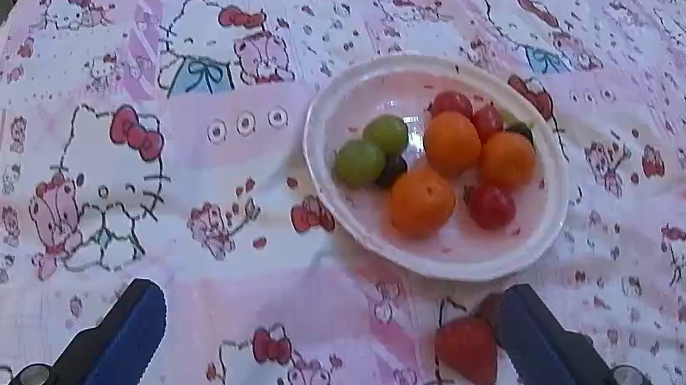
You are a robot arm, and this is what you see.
Q: Claim one says the white plate at pixel (403, 83) is the smaller object; claim two says the orange fruit at pixel (453, 146) is the smaller object. Which is wrong, claim two or claim one?
A: claim one
Q: Suppose you set the orange fruit at pixel (453, 146) and the white plate at pixel (403, 83) one over the other. Which one could be fully concealed beneath the other, the white plate at pixel (403, 83) or the orange fruit at pixel (453, 146)?
A: the orange fruit
Q: Suppose you trimmed away the left half of the picture. Would most of the orange fruit at pixel (453, 146) remain?
A: yes
